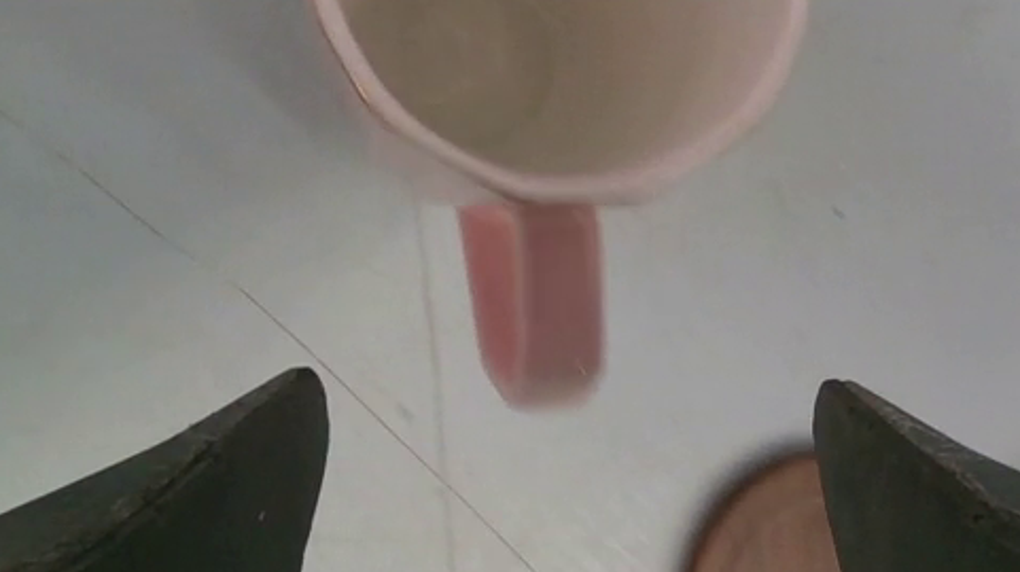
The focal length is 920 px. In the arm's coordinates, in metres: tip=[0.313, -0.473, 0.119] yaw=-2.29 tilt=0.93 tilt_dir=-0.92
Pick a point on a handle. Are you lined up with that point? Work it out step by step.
Handle: pixel (531, 301)
Going straight down, the gripper lands at: (545, 394)
Error right in the picture: about -0.004 m
Error up in the picture: about 0.017 m
Picture right, in the arm's axes = (cos(yaw), sin(yaw)) = (cos(-2.29), sin(-2.29)) = (-0.659, -0.752)
Picture up, in the arm's axes = (-sin(yaw), cos(yaw)) = (0.752, -0.659)
Move = error right * picture right + error up * picture up = -0.004 * (-0.659, -0.752) + 0.017 * (0.752, -0.659) = (0.015, -0.008) m
New position = tip + move = (0.313, -0.473) + (0.015, -0.008) = (0.328, -0.481) m
Distance to move = sqrt(0.015^2 + (-0.008)^2) = 0.017 m
Lined up (within 0.02 m)? 0.017 < 0.02, so yes
